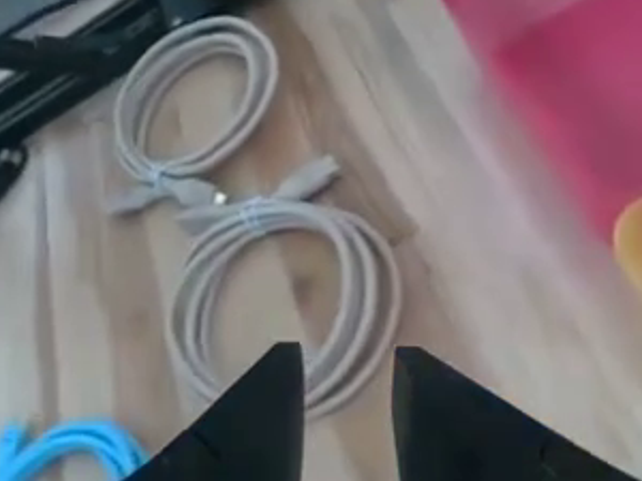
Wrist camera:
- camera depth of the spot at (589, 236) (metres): 0.360
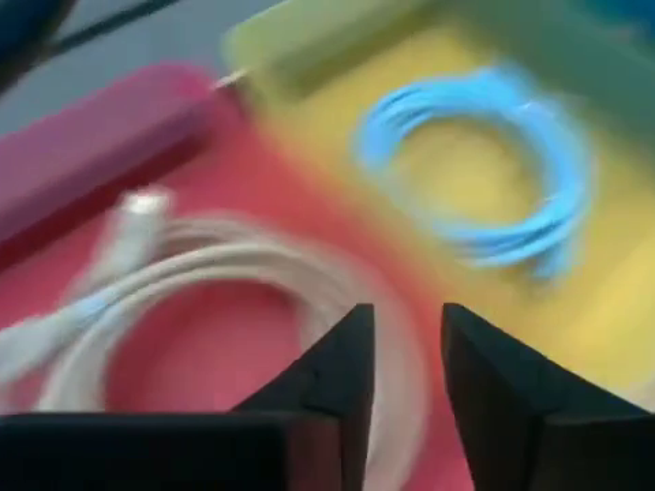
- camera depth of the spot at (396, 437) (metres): 0.205
